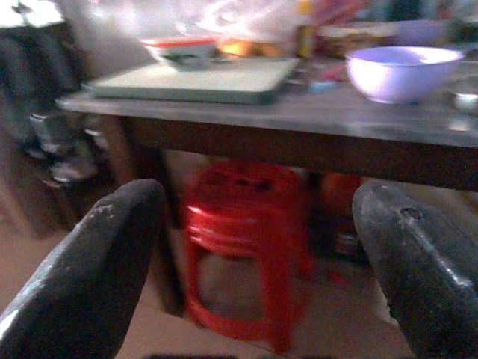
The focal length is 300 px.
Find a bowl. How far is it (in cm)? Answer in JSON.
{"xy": [390, 74], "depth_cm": 37.3}
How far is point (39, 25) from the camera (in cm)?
95.2
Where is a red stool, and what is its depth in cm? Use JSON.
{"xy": [246, 206], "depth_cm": 62.2}
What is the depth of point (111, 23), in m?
1.021
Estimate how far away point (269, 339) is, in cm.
79.9
